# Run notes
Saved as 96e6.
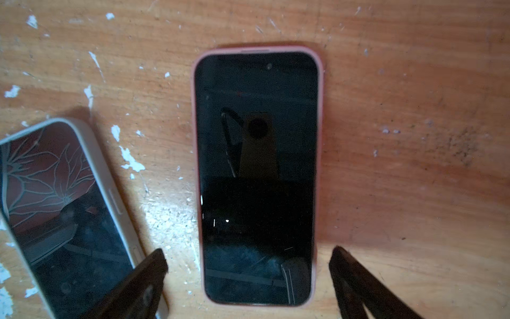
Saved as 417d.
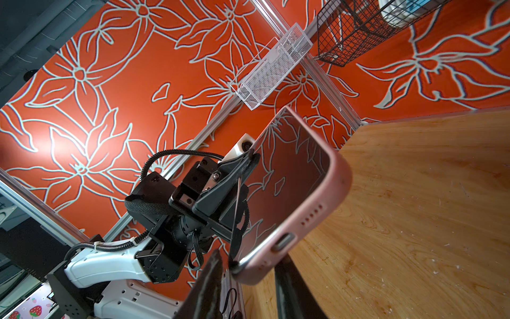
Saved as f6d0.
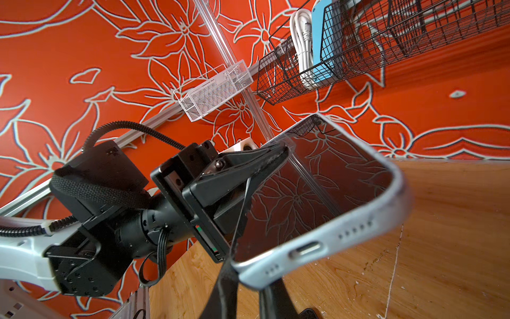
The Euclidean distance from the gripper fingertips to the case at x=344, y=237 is 5.5 centimetres.
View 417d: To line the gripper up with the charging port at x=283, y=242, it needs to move 1.4 centimetres right.
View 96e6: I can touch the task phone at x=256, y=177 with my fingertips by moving 0.6 centimetres right, 2.4 centimetres up and 3.4 centimetres forward.
